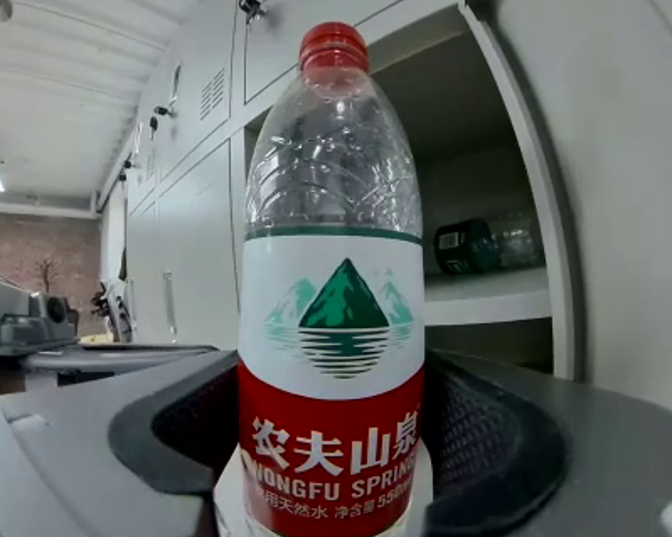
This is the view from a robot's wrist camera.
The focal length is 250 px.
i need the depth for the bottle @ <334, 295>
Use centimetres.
About 6.3 centimetres
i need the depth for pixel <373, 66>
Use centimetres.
About 17.0 centimetres
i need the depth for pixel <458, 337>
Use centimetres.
About 50.6 centimetres
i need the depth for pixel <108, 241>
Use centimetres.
About 269.6 centimetres
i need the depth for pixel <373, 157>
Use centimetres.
About 7.0 centimetres
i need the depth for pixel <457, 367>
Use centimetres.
About 7.1 centimetres
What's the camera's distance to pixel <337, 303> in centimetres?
About 6.3 centimetres
